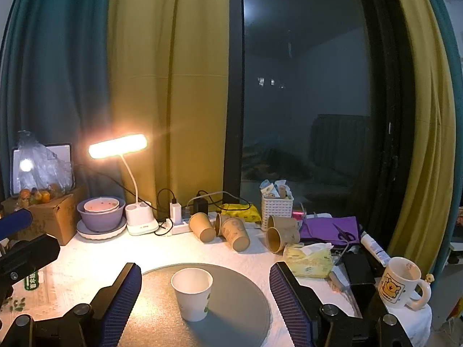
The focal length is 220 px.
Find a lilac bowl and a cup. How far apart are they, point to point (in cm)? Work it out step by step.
Lilac bowl: at (107, 221), depth ≈ 64.1 cm
Cup: at (191, 284), depth ≈ 39.2 cm
Gap across the image ≈ 29.6 cm
Depth gap = 64.1 − 39.2 = 24.9 cm
Straight-line distance = √(gap across the image² + depth gap²) = √(29.6² + 24.9²) = 38.7 cm
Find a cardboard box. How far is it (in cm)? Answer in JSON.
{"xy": [56, 218], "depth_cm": 53.5}
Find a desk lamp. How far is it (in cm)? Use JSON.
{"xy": [141, 221], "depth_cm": 72.1}
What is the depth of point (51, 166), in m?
0.596
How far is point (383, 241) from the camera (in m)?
0.901
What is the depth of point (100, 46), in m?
0.480
